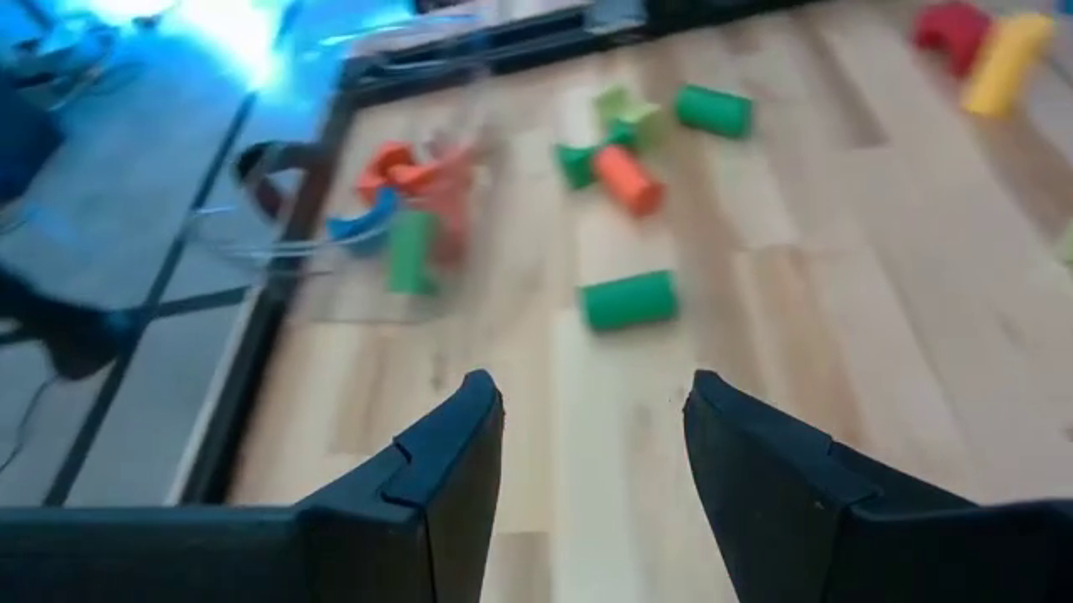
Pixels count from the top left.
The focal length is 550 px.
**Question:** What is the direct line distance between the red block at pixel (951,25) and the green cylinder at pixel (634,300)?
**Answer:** 341mm

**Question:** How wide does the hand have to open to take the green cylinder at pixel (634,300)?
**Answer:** 30mm

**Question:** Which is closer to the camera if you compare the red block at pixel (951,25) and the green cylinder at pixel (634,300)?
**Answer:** The green cylinder

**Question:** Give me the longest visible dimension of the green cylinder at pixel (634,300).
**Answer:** 58mm

